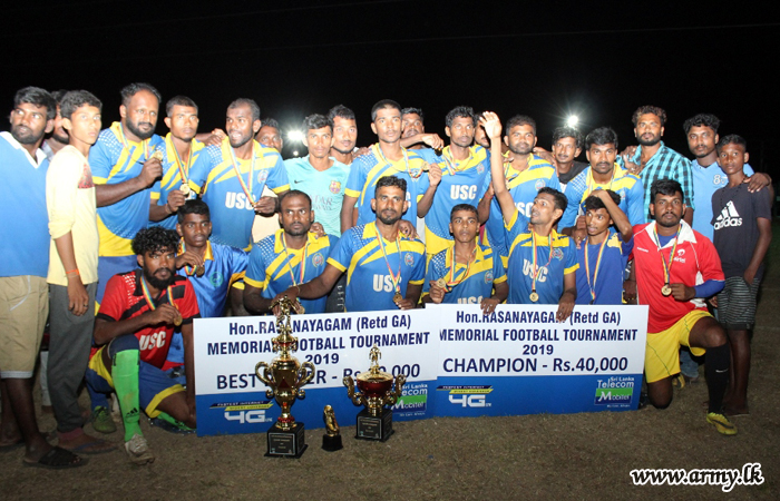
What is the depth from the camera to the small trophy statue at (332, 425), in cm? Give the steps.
Opposite edges: (330, 405), (330, 451)
Real span parallel to the image plane: about 37.8 cm
Span in the image = 451 - 405 = 46 px
Focal length: about 560 px
Depth = focal length * real span / span in the image = 560 * 37.8 / 46 = 460.2 cm
